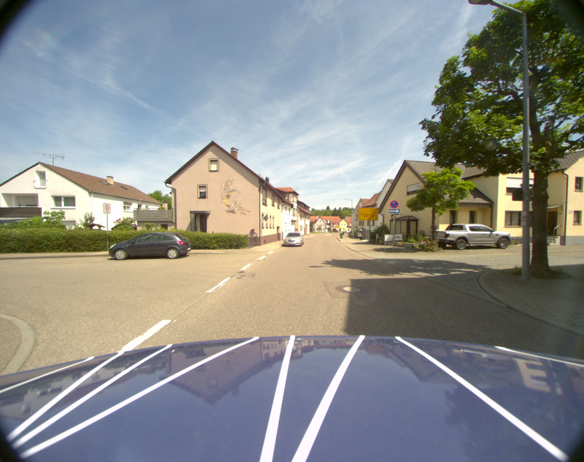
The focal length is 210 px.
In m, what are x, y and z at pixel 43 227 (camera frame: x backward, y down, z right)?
(-15.13, -0.44, -18.43)

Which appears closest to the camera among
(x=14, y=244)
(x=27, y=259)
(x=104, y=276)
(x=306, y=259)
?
(x=104, y=276)

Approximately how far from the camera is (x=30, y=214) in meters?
21.3

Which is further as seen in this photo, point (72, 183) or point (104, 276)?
point (72, 183)

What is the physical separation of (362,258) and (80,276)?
12.4 m

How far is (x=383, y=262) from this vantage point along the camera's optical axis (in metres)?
10.3

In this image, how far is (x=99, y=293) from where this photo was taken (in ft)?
18.5

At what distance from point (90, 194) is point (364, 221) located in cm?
4550

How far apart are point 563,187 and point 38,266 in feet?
114

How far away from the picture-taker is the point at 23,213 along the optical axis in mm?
21219

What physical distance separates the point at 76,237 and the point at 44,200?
15.8 metres

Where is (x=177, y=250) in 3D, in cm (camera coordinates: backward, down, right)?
(-1115, 93, -626)

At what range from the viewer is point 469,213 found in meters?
17.5

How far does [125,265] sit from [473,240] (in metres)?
21.7

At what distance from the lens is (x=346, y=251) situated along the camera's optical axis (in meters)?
15.4

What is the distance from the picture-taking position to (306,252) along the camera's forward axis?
13.9 meters

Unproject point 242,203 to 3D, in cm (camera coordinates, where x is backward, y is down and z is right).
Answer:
(-1891, -273, -470)

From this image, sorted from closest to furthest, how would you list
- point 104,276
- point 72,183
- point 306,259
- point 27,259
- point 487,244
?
point 104,276 → point 306,259 → point 27,259 → point 487,244 → point 72,183

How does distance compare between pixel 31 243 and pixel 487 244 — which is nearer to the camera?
pixel 31 243

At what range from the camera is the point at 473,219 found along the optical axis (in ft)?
59.7

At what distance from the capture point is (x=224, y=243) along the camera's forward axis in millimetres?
15078

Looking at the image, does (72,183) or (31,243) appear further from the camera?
(72,183)

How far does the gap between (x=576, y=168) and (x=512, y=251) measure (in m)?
11.4
